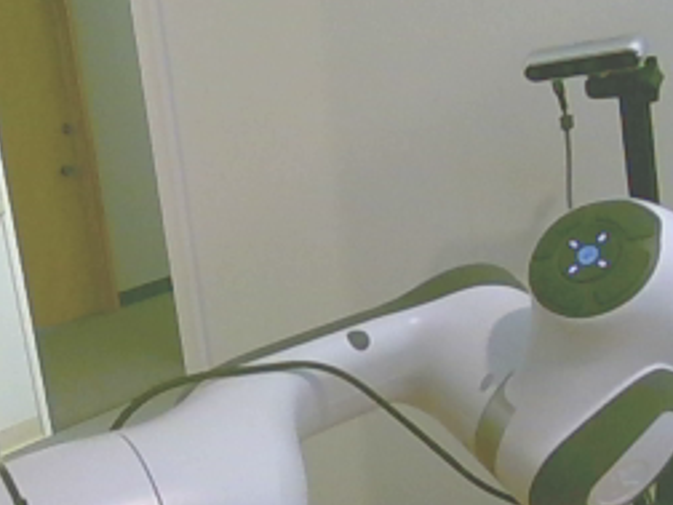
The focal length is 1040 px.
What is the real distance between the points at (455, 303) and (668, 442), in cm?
14.4
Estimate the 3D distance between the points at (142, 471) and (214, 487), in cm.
3.2
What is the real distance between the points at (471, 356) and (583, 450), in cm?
8.8
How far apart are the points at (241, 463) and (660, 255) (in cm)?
23.1
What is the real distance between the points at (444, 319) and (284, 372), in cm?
12.0
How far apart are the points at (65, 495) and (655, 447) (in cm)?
31.2
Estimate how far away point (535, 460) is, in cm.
55.1
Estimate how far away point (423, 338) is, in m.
0.616
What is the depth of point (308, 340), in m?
0.588
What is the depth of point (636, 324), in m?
0.510
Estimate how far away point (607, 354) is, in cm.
52.2
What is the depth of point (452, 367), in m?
0.603
